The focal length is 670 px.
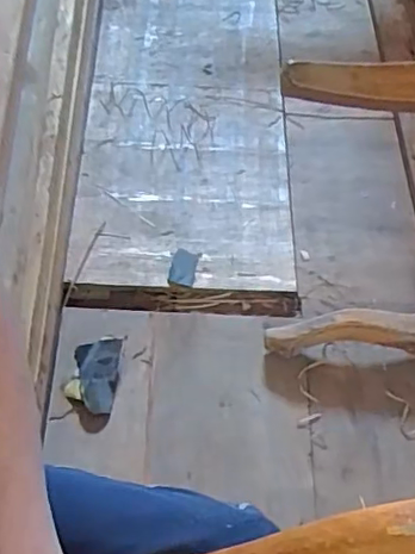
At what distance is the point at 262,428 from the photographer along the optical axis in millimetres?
1015

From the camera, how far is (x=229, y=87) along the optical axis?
4.600 feet

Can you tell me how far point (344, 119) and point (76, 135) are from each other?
0.54 metres

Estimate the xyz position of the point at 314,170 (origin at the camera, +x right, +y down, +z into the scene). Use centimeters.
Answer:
(20.4, -20.3, 129.1)

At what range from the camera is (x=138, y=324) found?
1059 mm

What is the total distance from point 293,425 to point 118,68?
0.85 meters

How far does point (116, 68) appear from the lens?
1426 mm

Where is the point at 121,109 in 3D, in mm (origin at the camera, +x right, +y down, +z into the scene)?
(-174, -337, 1348)

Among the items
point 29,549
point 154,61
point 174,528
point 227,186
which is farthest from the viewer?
point 154,61

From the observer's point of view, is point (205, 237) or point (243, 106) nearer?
point (205, 237)

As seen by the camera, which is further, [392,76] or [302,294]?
[302,294]

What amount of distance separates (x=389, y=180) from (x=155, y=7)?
2.220 feet

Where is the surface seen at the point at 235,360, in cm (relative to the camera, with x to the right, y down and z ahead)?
(4.4, 13.2, 104.9)

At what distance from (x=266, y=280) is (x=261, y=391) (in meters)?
0.20

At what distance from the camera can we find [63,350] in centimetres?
102.9

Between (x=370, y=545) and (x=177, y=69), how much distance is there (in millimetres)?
1255

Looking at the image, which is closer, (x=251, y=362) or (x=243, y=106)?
(x=251, y=362)

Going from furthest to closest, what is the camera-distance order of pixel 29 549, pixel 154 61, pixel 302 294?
1. pixel 154 61
2. pixel 302 294
3. pixel 29 549

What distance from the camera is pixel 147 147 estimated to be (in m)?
1.30

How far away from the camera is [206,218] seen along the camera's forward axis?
1.21m

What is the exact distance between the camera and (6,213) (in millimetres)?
894

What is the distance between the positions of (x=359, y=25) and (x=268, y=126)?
1.359 feet

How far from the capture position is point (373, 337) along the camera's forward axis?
104.2cm
